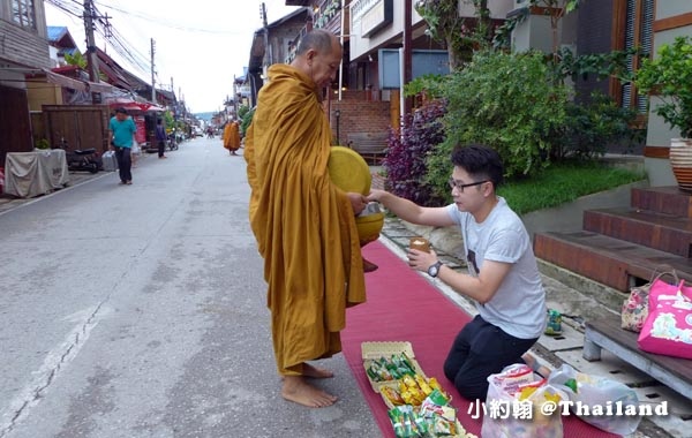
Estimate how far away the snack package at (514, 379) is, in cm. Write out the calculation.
Edge pixels: (490, 388), (528, 366)
Real size ≈ 19.1 cm
Apparent size = sqrt((528 - 490)^2 + (388 - 366)^2) = 44 px
Focal length ≈ 550 px
Depth = focal length * real size / apparent size = 550 * 19.1 / 44 = 238.8 cm
